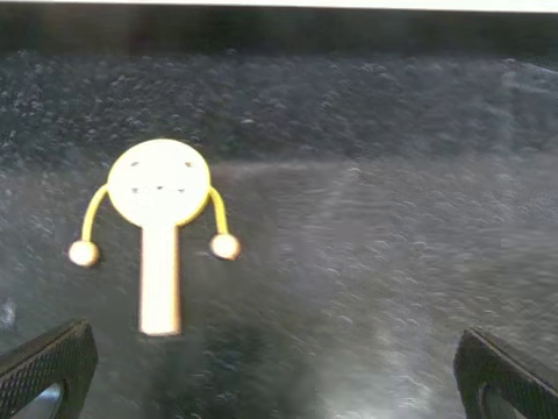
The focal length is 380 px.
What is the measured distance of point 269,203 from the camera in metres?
0.210

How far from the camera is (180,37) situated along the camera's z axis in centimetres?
24.1

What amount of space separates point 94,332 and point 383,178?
172 millimetres

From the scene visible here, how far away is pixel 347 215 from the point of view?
0.212 meters

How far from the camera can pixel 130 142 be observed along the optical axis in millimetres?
213

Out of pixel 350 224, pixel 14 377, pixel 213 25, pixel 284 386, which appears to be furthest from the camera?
pixel 213 25

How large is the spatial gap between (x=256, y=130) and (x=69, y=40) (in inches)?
5.06

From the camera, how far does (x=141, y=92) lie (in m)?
0.225

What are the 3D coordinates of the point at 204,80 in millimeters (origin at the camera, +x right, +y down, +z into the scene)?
(-46, -78, 232)

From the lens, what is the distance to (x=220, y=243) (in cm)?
19.2

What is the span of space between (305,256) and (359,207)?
0.043 meters

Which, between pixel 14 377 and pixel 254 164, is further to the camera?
pixel 254 164

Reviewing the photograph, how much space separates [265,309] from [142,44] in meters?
0.177

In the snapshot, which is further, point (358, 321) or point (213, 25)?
point (213, 25)

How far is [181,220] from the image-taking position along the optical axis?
0.196 metres

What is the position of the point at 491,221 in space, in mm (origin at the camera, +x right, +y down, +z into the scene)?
(123, 7, 221)

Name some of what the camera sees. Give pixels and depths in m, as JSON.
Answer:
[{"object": "rattle", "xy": [158, 210], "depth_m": 0.193}]

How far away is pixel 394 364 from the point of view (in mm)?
186
